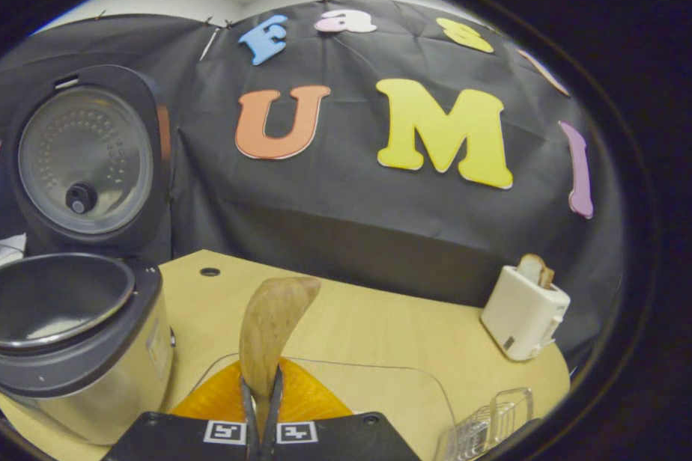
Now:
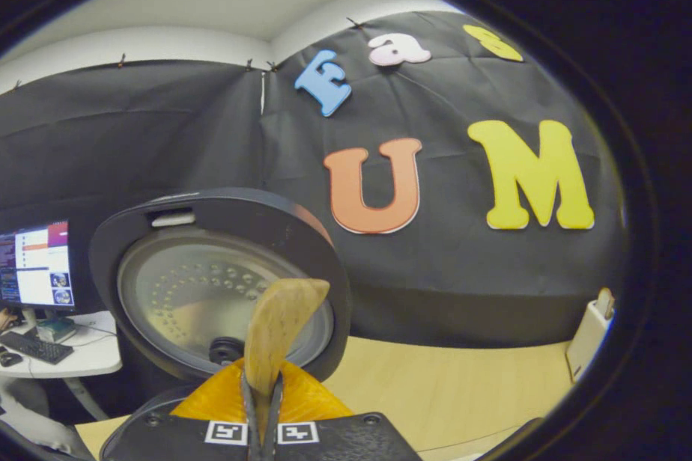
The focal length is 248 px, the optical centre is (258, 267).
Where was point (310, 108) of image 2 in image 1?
[244, 58]
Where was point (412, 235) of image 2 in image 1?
[303, 163]
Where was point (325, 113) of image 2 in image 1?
[254, 62]
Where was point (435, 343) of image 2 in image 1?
[319, 270]
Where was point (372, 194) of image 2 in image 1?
[273, 127]
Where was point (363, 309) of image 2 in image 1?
[250, 232]
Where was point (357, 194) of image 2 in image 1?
[260, 125]
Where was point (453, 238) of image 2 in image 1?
[341, 168]
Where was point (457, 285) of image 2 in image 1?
[341, 212]
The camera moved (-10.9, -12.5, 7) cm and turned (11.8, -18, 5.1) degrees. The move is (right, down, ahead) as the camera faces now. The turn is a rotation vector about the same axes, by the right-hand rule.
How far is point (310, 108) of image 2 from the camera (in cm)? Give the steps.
Match in image 1: (244, 58)
Lens distortion: too large to triangulate
Estimated depth ≈ 77.8 cm
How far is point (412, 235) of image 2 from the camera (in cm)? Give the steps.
Match in image 1: (303, 163)
Lens distortion: too large to triangulate
Estimated depth ≈ 57.7 cm
